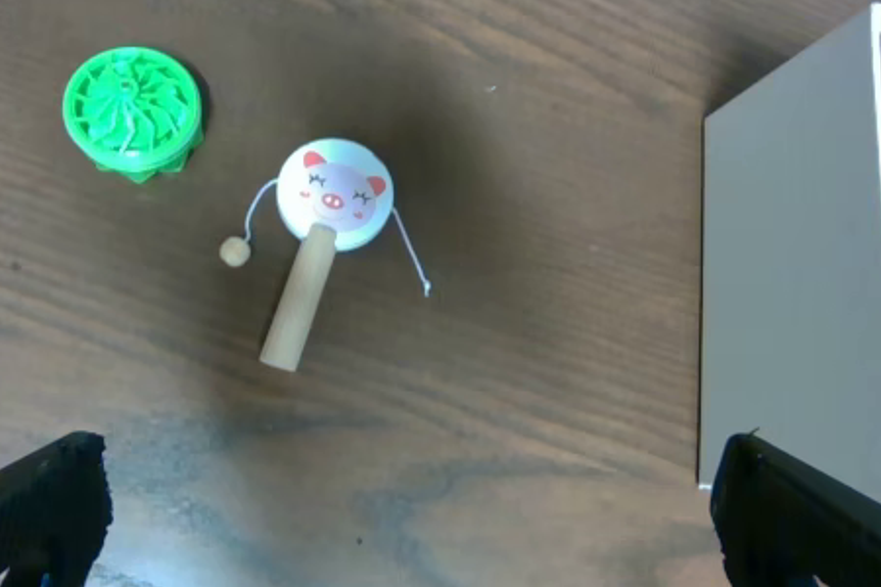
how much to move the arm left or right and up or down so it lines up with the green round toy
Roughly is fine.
0.11 m to the left; 0.01 m up

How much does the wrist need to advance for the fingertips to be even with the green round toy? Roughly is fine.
0.18 m

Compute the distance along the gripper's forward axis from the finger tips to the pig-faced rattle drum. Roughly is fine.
0.18 m

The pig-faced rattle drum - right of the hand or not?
nope

